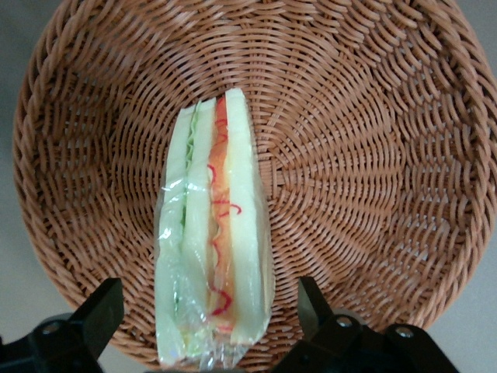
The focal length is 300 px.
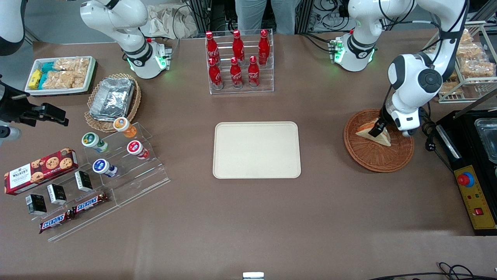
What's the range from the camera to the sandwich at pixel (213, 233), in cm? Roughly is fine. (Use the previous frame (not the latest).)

About 14 cm from the camera.

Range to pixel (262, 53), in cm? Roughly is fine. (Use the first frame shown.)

Roughly 20 cm.

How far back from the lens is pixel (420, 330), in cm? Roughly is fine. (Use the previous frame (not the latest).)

Depth: 10 cm.

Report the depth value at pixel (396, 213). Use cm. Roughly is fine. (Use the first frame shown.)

Depth: 22 cm.

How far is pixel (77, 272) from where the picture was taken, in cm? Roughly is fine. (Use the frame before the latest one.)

Maybe 21 cm.

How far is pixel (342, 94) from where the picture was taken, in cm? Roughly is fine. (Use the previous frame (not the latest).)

About 21 cm.

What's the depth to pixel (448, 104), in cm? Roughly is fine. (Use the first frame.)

18 cm from the camera.

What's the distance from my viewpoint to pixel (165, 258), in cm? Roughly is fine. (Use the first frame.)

I'd say 14 cm.

